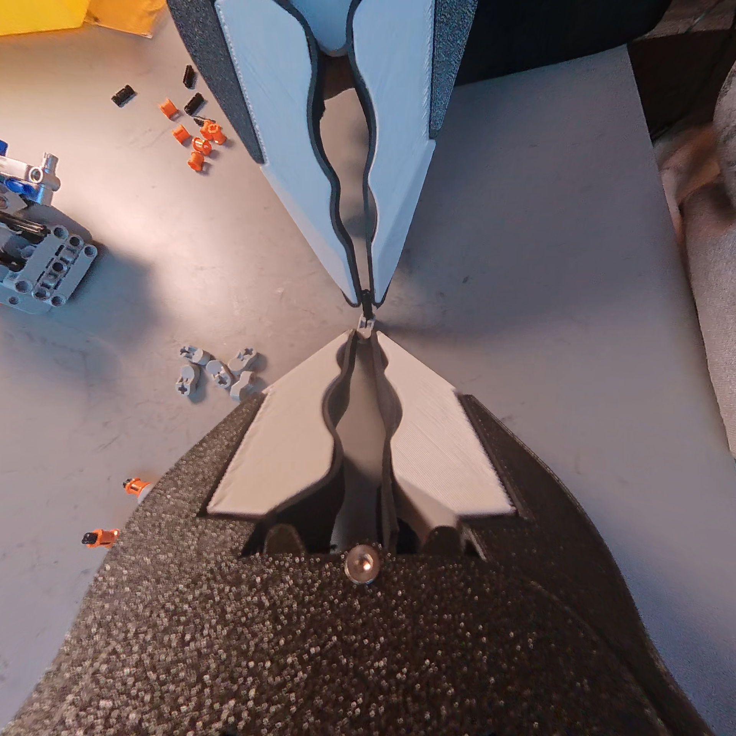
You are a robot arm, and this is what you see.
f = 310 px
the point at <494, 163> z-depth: 6.9 in.
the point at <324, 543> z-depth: 5.3 in.
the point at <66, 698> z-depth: 1.6 in.
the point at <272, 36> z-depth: 3.7 in.
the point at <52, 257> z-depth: 6.3 in.
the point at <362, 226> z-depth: 6.8 in.
